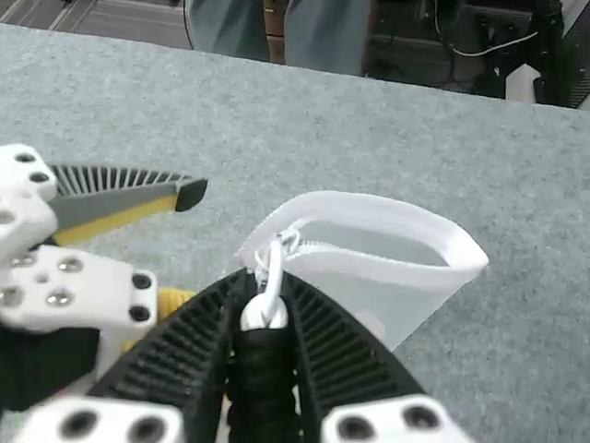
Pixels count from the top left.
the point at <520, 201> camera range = 15.2 inches
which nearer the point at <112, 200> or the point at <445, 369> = the point at <112, 200>
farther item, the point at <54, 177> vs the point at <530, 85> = the point at <530, 85>
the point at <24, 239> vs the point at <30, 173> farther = the point at <30, 173>
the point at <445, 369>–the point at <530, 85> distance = 40.1 inches
